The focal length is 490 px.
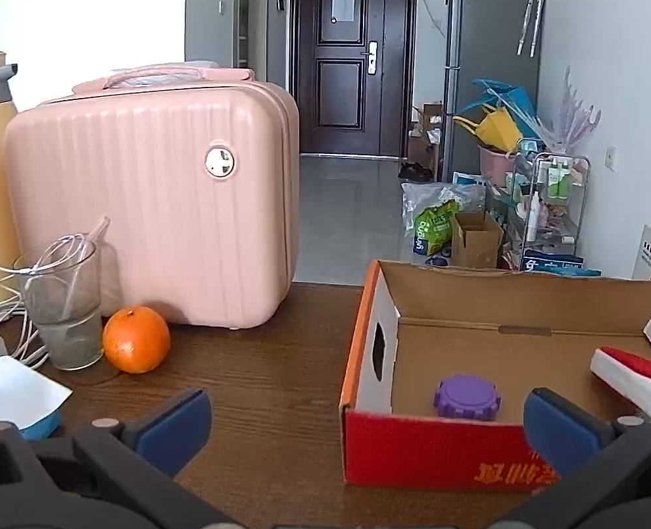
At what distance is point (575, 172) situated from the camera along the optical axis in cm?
176.5

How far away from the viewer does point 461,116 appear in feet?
8.881

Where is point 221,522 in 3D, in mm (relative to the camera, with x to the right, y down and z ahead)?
(-16, 37, 63)

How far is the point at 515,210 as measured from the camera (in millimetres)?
2109

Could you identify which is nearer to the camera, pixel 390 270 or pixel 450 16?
pixel 390 270

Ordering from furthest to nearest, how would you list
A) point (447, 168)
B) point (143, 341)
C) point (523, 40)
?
point (447, 168)
point (523, 40)
point (143, 341)

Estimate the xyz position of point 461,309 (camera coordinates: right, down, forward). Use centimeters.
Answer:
(13.9, 4.6, 48.8)

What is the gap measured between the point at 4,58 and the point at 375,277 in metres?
0.513

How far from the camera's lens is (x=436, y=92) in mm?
4340

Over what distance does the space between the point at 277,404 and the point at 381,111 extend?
4.442 metres

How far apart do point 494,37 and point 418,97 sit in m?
1.839

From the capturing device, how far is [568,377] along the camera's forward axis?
1.343ft

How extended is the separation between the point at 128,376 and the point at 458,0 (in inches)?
111.32

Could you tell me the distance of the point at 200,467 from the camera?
0.327m

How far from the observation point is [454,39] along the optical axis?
103.62 inches

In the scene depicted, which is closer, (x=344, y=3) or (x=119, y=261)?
(x=119, y=261)

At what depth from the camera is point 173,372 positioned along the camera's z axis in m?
0.429

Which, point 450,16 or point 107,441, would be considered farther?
point 450,16

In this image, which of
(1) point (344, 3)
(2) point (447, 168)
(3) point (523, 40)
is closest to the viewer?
(3) point (523, 40)

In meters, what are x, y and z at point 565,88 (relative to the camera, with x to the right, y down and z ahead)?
(1.165, -0.877, 2.105)

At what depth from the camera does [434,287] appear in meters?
0.483

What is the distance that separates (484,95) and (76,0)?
96.96 inches

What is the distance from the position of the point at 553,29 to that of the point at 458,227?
51.37 inches
